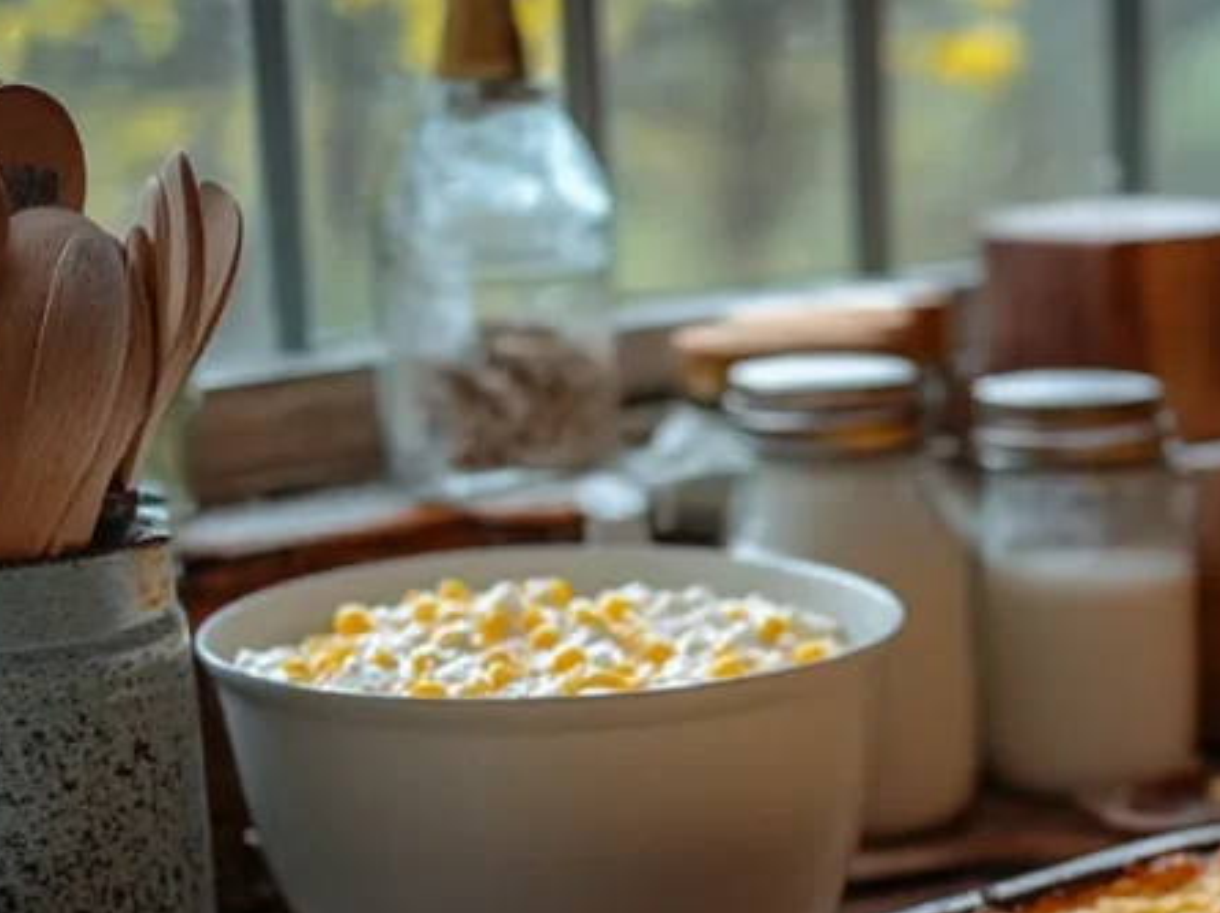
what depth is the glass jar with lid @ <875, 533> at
approximately 140.1cm

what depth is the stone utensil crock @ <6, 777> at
approximately 114.9cm

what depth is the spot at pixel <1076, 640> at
approximately 145.6cm

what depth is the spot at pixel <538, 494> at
approximately 143.3cm

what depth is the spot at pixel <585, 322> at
approximately 144.4cm

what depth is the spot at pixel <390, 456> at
approximately 146.7cm

